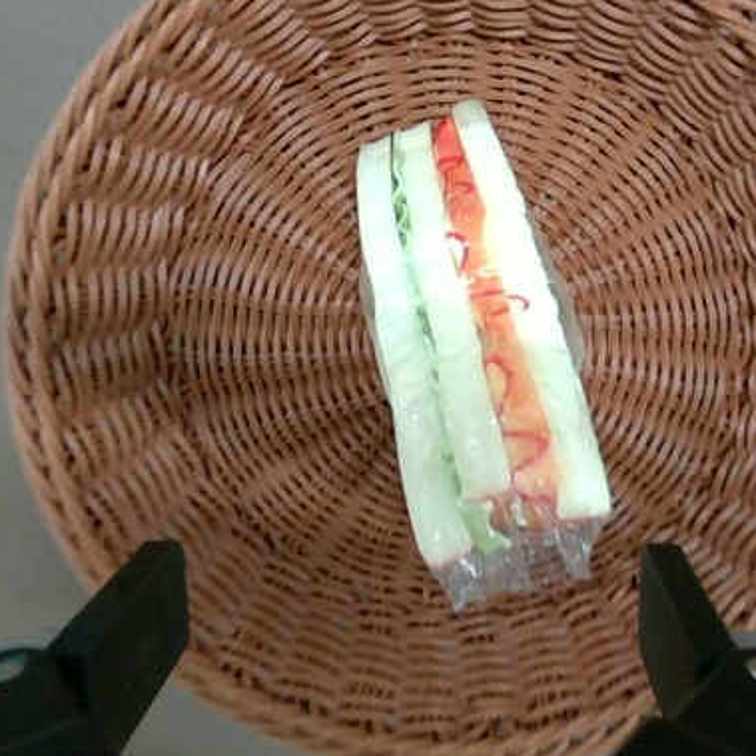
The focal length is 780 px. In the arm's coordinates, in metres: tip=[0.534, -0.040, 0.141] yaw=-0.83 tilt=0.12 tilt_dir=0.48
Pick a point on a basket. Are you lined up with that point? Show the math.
Basket: pixel (198, 403)
Going straight down, the gripper lands at: (420, 537)
Error right in the picture ~ -0.088 m
Error up in the picture ~ 0.010 m
Picture right, in the arm's axes = (cos(yaw), sin(yaw)) = (cos(-0.83), sin(-0.83)) = (0.675, -0.738)
Picture up, in the arm's axes = (-sin(yaw), cos(yaw)) = (0.738, 0.675)
Move = error right * picture right + error up * picture up = -0.088 * (0.675, -0.738) + 0.010 * (0.738, 0.675) = (-0.052, 0.072) m
New position = tip + move = (0.534, -0.040) + (-0.052, 0.072) = (0.482, 0.032) m
Length of the move = sqrt((-0.052)**2 + 0.072**2) = 0.089 m
Lined up (within 0.02 m)? 0.089 >= 0.02, so no
